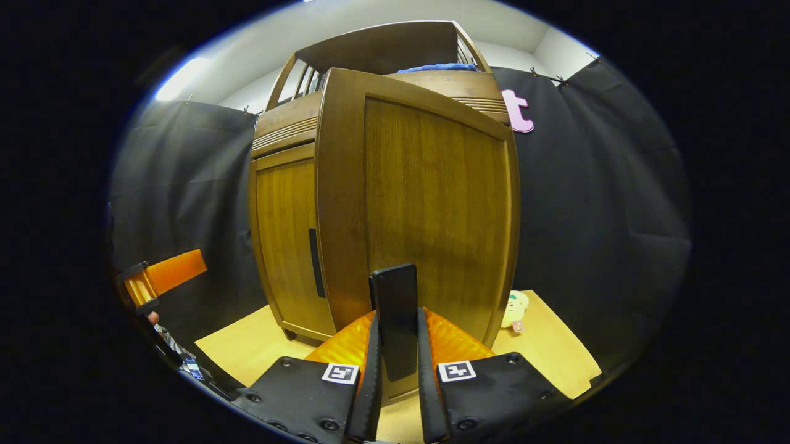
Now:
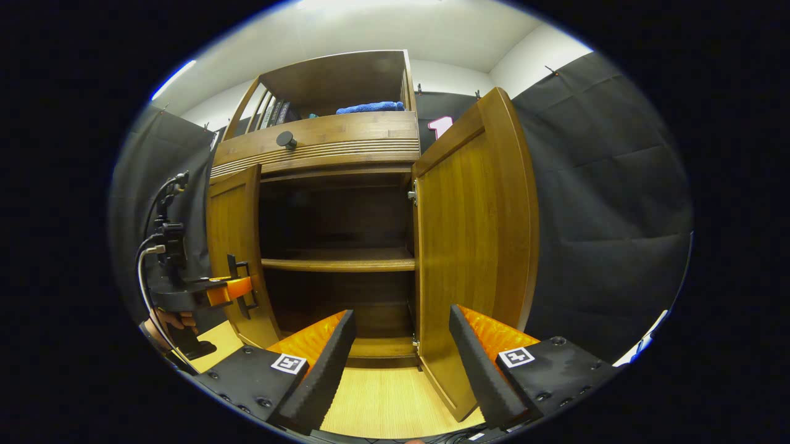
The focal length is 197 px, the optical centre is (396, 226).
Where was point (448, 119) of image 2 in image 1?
[510, 92]
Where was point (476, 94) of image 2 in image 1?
[531, 70]
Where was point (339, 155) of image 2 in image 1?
hidden
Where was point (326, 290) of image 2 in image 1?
hidden
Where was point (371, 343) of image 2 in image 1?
hidden
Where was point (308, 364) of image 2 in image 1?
on the gripper
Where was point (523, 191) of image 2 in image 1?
moved
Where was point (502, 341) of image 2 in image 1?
on the gripper
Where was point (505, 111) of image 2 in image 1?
moved
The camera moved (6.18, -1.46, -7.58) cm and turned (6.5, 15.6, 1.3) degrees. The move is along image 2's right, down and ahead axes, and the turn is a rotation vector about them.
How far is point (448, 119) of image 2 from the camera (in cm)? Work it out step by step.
In image 1: (510, 92)
Lens distortion: too large to triangulate
Estimated depth ≈ 95.6 cm
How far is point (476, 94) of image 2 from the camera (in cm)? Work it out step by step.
In image 1: (531, 70)
Lens distortion: too large to triangulate
Estimated depth ≈ 100.1 cm
